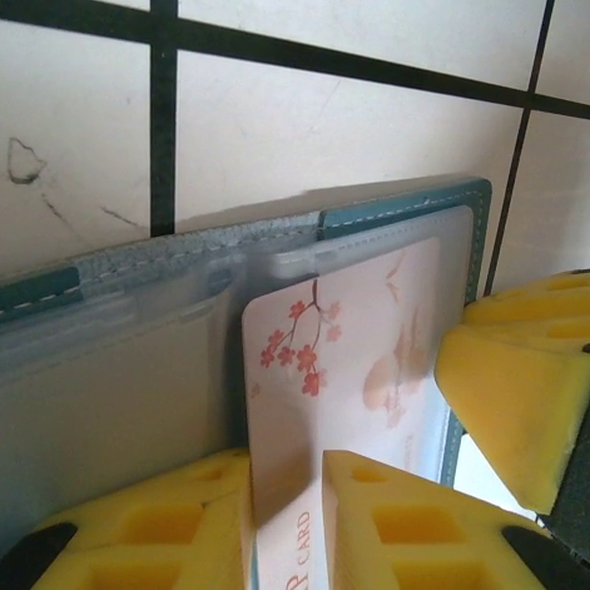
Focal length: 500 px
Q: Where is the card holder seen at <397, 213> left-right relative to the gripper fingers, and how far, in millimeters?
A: 22 mm right.
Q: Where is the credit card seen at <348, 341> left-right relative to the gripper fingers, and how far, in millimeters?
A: 12 mm right.
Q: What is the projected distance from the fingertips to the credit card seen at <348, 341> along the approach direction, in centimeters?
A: About 1.4 cm, forward only.
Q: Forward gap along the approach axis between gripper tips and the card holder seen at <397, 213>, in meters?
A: The card holder seen at <397, 213> is 0.029 m ahead.
